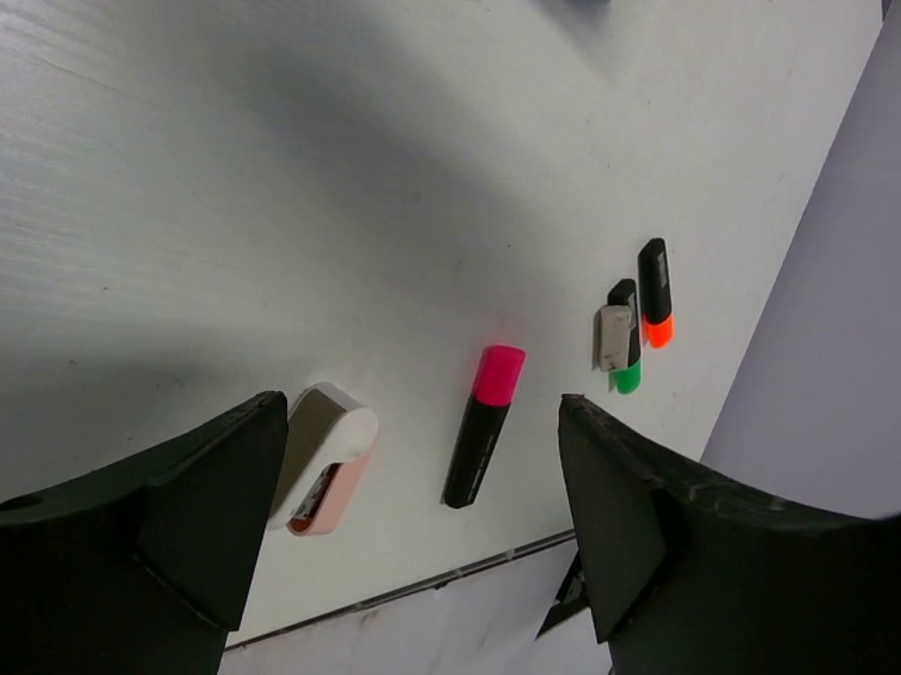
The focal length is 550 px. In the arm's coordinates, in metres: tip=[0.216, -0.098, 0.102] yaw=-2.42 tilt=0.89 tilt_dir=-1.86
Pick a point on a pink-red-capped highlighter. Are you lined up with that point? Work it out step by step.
Pink-red-capped highlighter: pixel (501, 362)
Where the gripper would land if lowered vertically: (248, 312)
Error right in the image: about 0.139 m
Error up in the image: about -0.070 m
Image right, in the arm's axes = (cos(yaw), sin(yaw)) = (cos(-2.42), sin(-2.42)) = (-0.751, -0.661)
Image up, in the arm's axes = (-sin(yaw), cos(yaw)) = (0.661, -0.751)
Move = error right * image right + error up * image up = 0.139 * (-0.751, -0.661) + (-0.070) * (0.661, -0.751) = (-0.151, -0.039) m
Goal = tip + move = (0.216, -0.098) + (-0.151, -0.039) = (0.065, -0.137) m
Distance to move = sqrt((-0.151)^2 + (-0.039)^2) = 0.156 m
Lined up (within 0.02 m)? 0.156 >= 0.02, so no
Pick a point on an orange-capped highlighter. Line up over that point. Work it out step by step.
Orange-capped highlighter: pixel (652, 259)
Where the gripper would land if lowered vertically: (248, 312)
Error right in the image: about 0.317 m
Error up in the image: about -0.050 m (measured parallel to the ground, though from here the point appears above the landing spot)
Image right, in the arm's axes = (cos(yaw), sin(yaw)) = (cos(-2.42), sin(-2.42)) = (-0.751, -0.661)
Image up, in the arm's axes = (-sin(yaw), cos(yaw)) = (0.661, -0.751)
Move = error right * image right + error up * image up = 0.317 * (-0.751, -0.661) + (-0.050) * (0.661, -0.751) = (-0.271, -0.172) m
Goal = tip + move = (0.216, -0.098) + (-0.271, -0.172) = (-0.055, -0.270) m
Distance to move = sqrt((-0.271)^2 + (-0.172)^2) = 0.321 m
Lined up to begin with (within 0.02 m)? 0.321 >= 0.02, so no
